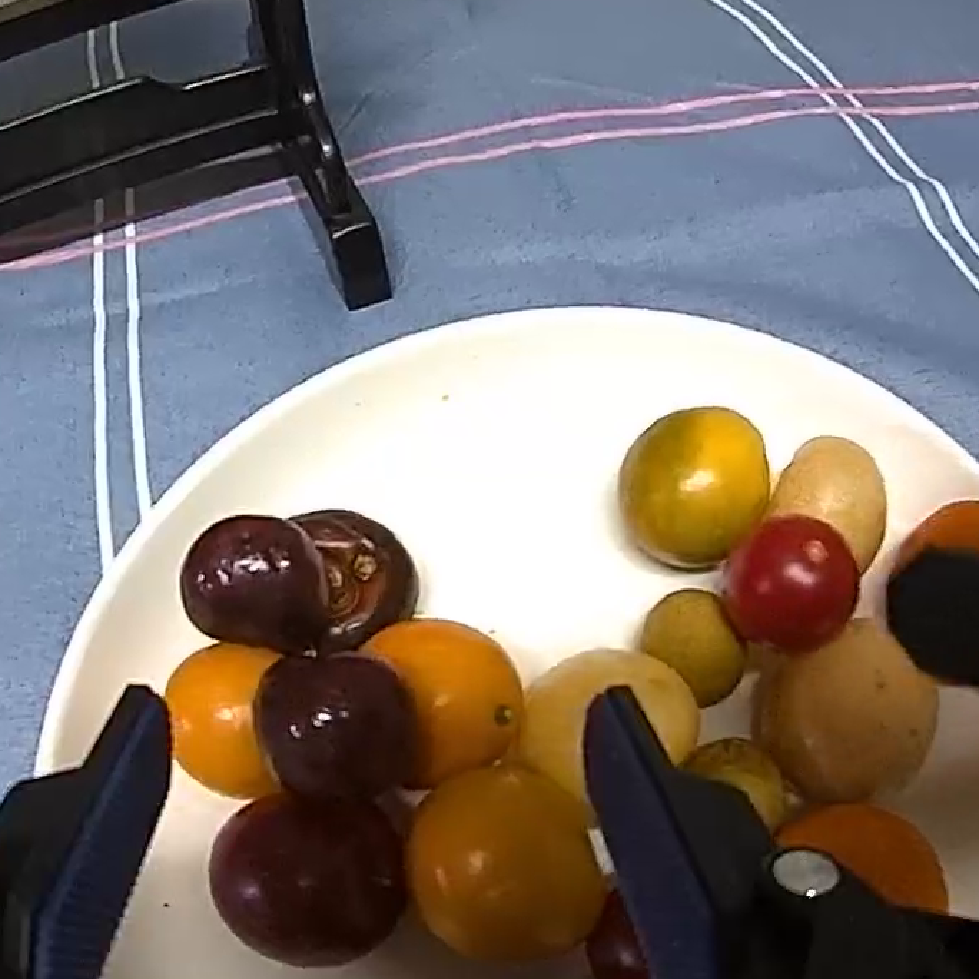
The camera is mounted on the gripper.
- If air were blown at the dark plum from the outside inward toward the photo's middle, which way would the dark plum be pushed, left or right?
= right
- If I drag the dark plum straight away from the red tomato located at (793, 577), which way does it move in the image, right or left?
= left
